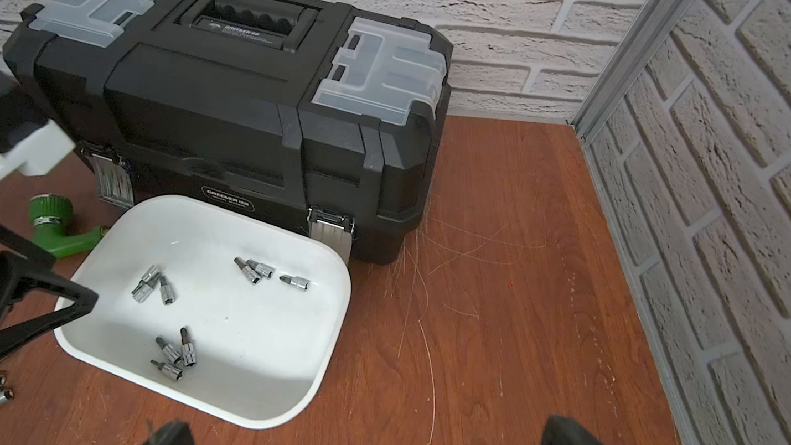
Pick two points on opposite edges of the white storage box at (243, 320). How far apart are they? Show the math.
True size ≈ 24.4 cm
Opposite edges: (86, 259), (331, 354)
Apparent size = √((331 - 86)² + (354 - 259)²) = 263 px
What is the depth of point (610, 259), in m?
0.460
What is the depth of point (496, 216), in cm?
48.4
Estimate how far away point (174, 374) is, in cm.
35.1
